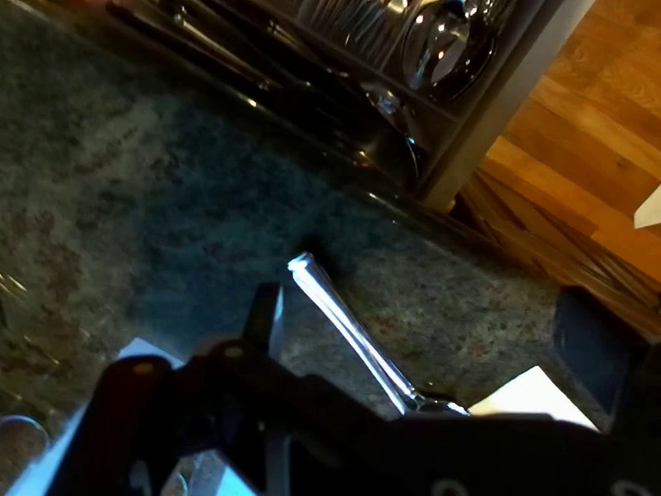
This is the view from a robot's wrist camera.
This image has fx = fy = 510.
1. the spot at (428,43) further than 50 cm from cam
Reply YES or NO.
NO.
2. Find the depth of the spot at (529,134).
109.9 cm.
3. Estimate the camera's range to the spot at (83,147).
29.1 cm.
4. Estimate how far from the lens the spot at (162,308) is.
32.3 cm.
